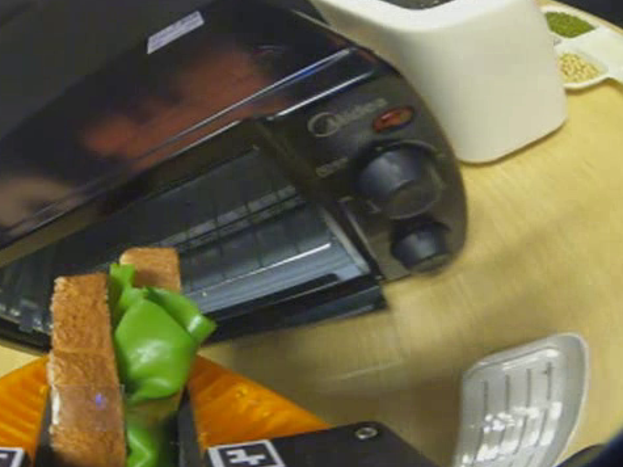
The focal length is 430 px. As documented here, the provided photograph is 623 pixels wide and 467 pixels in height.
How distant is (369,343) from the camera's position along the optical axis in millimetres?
265

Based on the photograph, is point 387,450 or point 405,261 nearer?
point 387,450

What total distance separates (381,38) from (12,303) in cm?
37.2

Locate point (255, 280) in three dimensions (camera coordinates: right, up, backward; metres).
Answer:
(-0.038, -0.036, -0.292)

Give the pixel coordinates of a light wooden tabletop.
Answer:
(579,243)

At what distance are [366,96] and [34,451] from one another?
156mm

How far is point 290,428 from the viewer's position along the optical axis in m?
0.097

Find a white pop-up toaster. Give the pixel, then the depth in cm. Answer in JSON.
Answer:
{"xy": [447, 46], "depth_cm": 21.1}

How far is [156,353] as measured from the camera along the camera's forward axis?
10.3cm

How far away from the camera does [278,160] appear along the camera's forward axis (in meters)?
0.162

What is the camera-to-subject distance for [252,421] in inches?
3.85

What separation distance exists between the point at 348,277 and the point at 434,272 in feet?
0.198

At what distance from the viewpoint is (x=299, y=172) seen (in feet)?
0.556

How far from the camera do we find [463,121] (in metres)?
0.260

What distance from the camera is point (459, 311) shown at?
0.252 meters

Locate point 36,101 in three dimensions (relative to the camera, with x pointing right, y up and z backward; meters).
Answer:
(-0.452, 0.265, -0.587)

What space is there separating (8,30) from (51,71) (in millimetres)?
110

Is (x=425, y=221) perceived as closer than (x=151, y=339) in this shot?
No

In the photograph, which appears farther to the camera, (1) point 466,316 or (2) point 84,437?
(1) point 466,316

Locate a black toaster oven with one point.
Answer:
[211, 164]
